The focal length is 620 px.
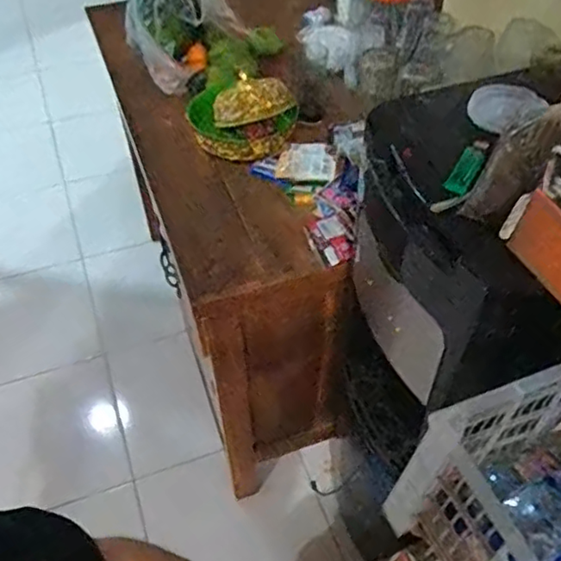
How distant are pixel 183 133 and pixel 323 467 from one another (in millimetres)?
812

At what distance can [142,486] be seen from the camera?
4.880 feet

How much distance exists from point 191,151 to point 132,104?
227 millimetres

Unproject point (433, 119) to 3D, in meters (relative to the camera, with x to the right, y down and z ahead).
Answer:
(0.170, -0.179, 0.693)

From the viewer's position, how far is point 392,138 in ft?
2.235

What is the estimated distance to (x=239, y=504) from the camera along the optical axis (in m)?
1.429

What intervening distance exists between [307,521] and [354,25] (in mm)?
1098

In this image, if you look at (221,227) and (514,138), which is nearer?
(514,138)

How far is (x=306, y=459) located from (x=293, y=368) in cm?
40.2

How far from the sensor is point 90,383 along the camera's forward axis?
5.514 feet

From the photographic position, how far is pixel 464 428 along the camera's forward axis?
46.5cm

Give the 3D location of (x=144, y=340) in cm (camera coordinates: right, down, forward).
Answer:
(-37.4, 16.7, 171.6)

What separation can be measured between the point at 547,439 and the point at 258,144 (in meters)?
0.717

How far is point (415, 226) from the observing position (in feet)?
2.159

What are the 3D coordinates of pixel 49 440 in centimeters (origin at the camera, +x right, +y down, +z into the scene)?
(-59.5, 41.4, 160.3)

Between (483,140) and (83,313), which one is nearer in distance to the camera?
(483,140)

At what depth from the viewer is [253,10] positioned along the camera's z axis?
60.82 inches

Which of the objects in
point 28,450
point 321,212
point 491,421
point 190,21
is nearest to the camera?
point 491,421

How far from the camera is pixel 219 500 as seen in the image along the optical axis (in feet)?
4.746

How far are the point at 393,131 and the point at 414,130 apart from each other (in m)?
0.023

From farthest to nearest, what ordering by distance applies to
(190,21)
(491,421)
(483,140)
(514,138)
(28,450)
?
1. (28,450)
2. (190,21)
3. (483,140)
4. (514,138)
5. (491,421)

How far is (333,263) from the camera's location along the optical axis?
36.83 inches

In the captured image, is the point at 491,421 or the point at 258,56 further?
the point at 258,56
